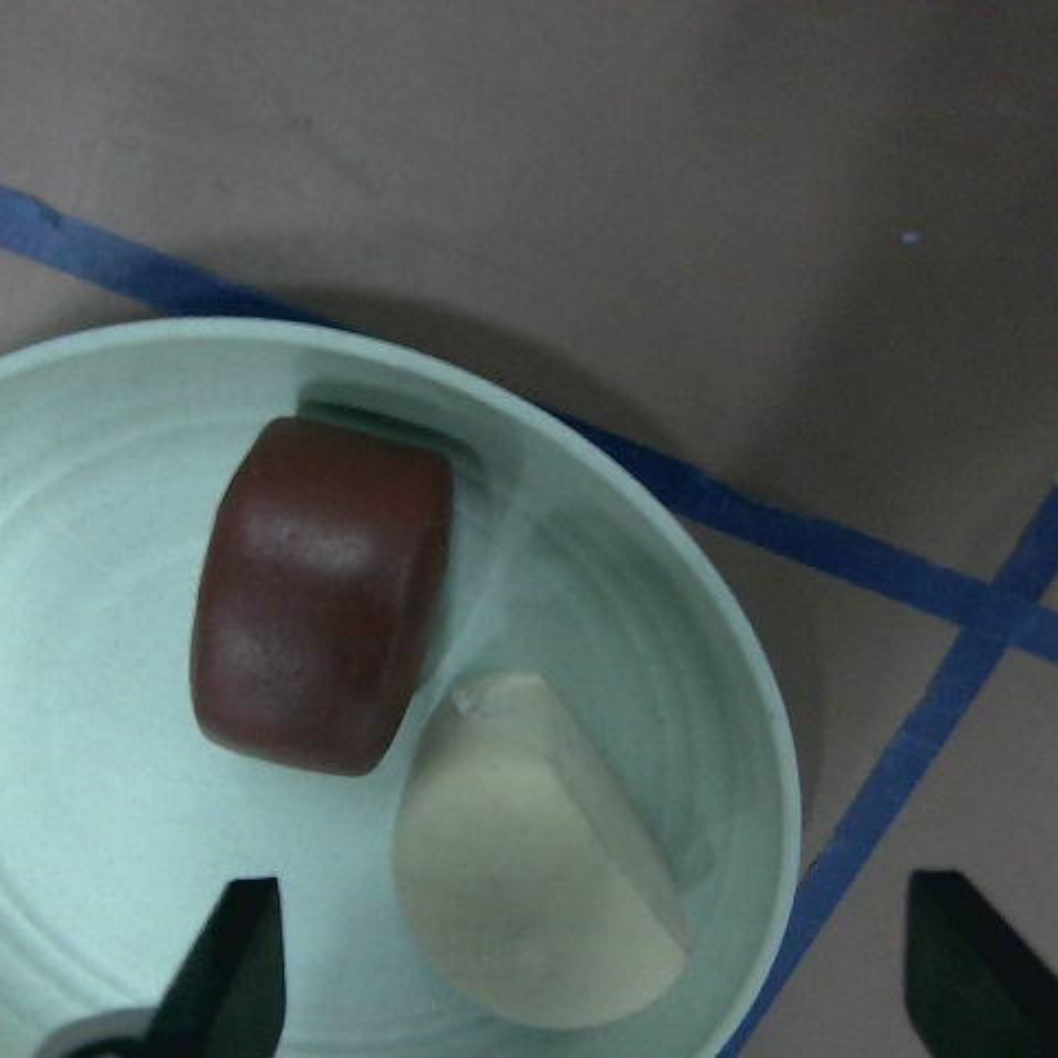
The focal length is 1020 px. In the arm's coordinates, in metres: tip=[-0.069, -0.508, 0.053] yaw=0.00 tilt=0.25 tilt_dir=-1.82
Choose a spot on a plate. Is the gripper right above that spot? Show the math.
Plate: pixel (25, 827)
Where the gripper would land: (586, 834)
Gap right in the image ≈ -0.121 m
Gap up in the image ≈ -0.027 m
Image right, in the arm's axes = (cos(yaw), sin(yaw)) = (cos(0.00), sin(0.00)) = (1.000, 0.000)
Image up, in the arm's axes = (-sin(yaw), cos(yaw)) = (0.000, 1.000)
Move = gap right · image right + gap up · image up = -0.121 · (1.000, 0.000) + (-0.027) · (0.000, 1.000) = (-0.121, -0.027) m
Target = tip + move = (-0.069, -0.508) + (-0.121, -0.027) = (-0.190, -0.535) m
Length of the move = √((-0.121)² + (-0.027)²) = 0.124 m
Lined up (within 0.02 m)? 0.124 ≥ 0.02, so no
